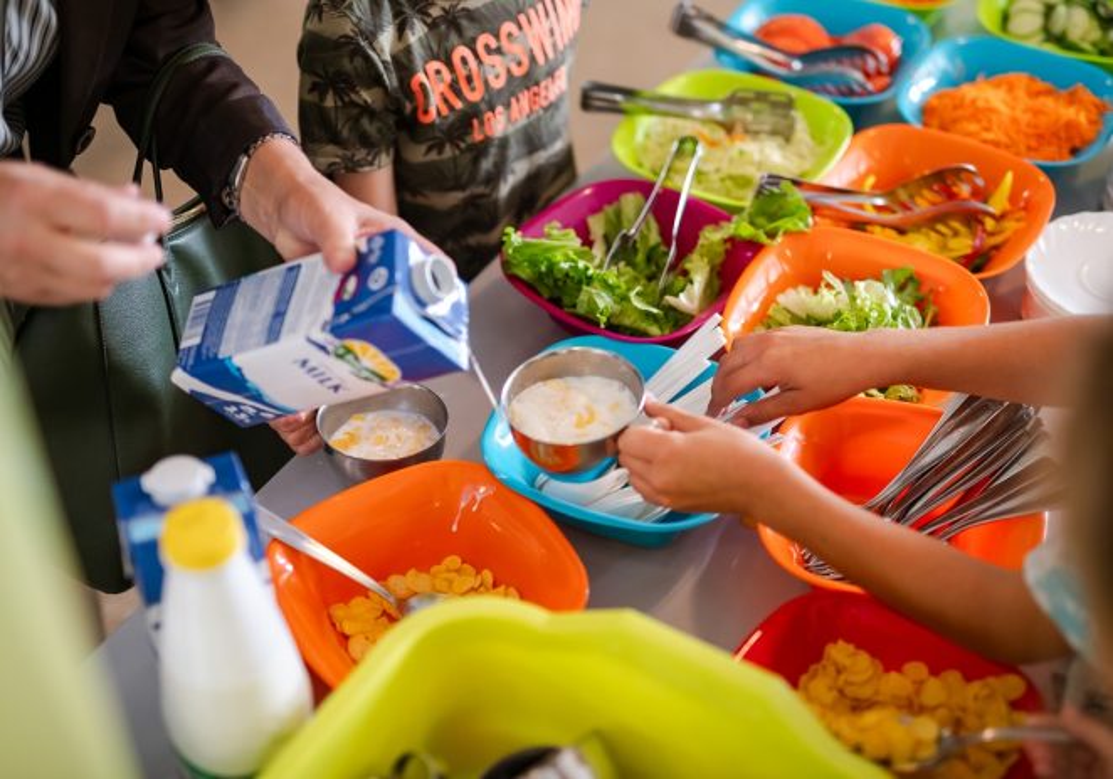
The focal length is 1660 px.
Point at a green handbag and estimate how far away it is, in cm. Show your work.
Position in the image: (131, 367)
Edge pixels: (91, 584), (217, 49)
Apparent span = sqrt((217 - 91)^2 + (584 - 49)^2) = 550 px
Physical span ≈ 47.6 cm
Distance = focal length * physical span / apparent span = 1660 * 47.6 / 550 = 143.7 cm
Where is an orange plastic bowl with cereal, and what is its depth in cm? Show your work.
Position in the image: (419, 542)
Edge pixels: (274, 576), (553, 525)
Apparent span = sqrt((553 - 274)^2 + (576 - 525)^2) = 284 px
Physical span ≈ 21.4 cm
Distance = focal length * physical span / apparent span = 1660 * 21.4 / 284 = 125.1 cm
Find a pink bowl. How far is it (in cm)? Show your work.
Position in the image: (661, 212)
Edge pixels: (520, 229), (752, 256)
Apparent span = sqrt((752 - 520)^2 + (256 - 229)^2) = 234 px
Physical span ≈ 22.6 cm
Distance = focal length * physical span / apparent span = 1660 * 22.6 / 234 = 160.3 cm
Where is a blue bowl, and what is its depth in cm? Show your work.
Position in the image: (572, 512)
Edge pixels: (548, 347), (621, 540)
Apparent span = sqrt((621 - 548)^2 + (540 - 347)^2) = 206 px
Physical span ≈ 16.0 cm
Distance = focal length * physical span / apparent span = 1660 * 16.0 / 206 = 128.9 cm
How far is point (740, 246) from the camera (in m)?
1.538
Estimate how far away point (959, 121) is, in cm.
176.0
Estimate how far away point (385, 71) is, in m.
1.517
